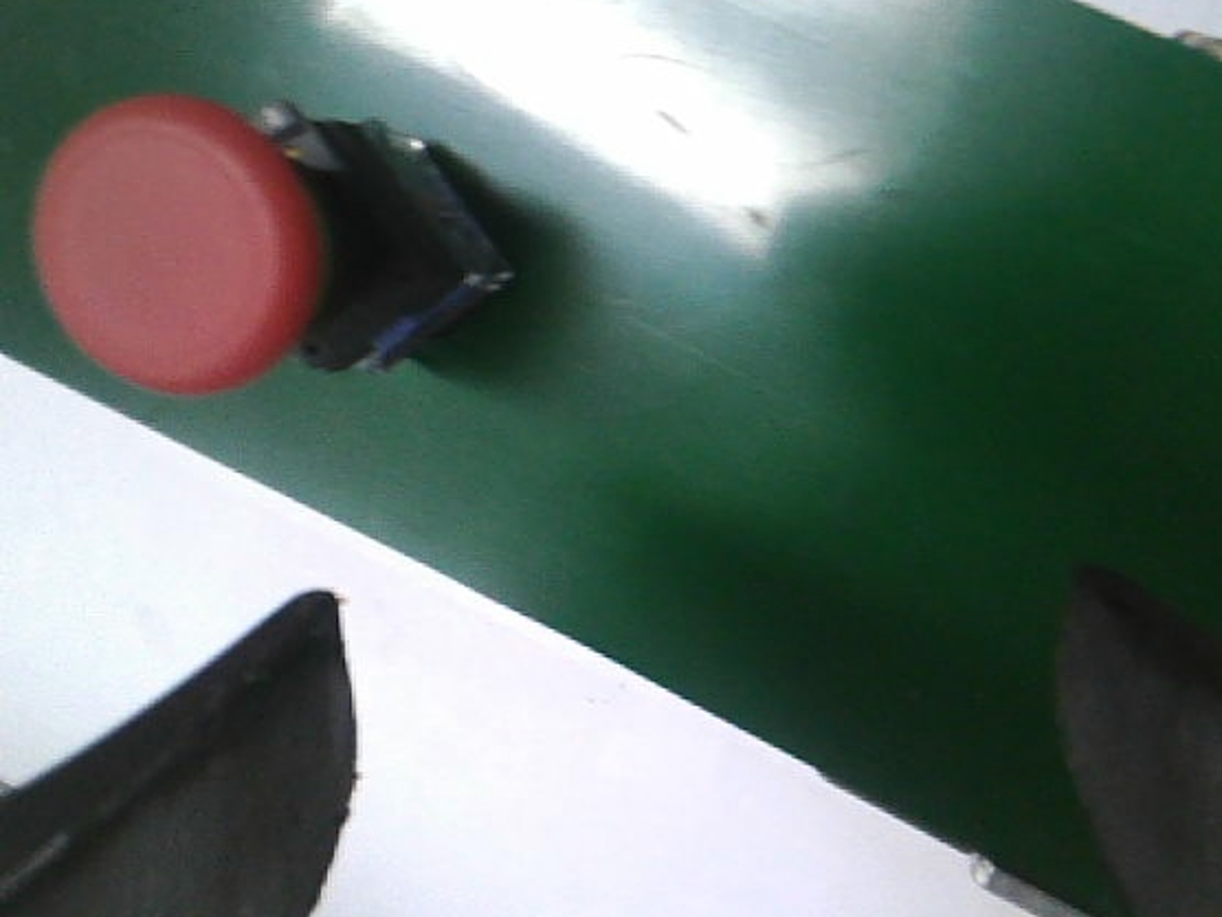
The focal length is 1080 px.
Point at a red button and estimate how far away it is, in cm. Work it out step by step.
Location: (179, 238)
Opposite edges: (179, 97), (179, 392)
Apparent size = 392 - 97 = 295 px
Actual size ≈ 3.8 cm
Distance from the camera = focal length × actual size / apparent size = 1080 × 3.8 / 295 = 13.9 cm
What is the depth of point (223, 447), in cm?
22.4
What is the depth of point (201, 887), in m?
0.08
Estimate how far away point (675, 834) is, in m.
0.29
